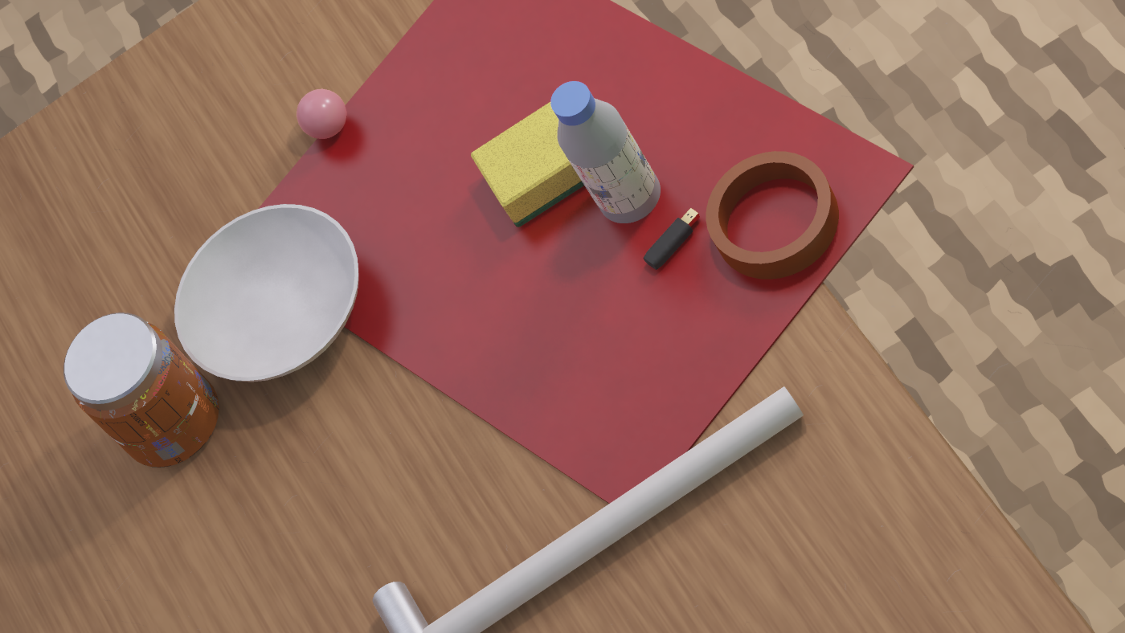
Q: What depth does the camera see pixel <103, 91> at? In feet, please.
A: The camera is 8.3 ft from pixel <103, 91>.
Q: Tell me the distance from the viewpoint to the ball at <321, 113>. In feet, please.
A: 7.9 ft, roughly.
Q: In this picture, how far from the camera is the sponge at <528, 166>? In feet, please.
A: Somewhere near 7.6 ft.
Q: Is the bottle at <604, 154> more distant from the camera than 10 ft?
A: no
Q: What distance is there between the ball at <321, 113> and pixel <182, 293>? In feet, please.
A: 0.6 ft
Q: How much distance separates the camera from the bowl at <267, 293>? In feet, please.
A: Around 7.8 ft.
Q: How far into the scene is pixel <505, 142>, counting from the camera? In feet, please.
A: 7.6 ft, roughly.
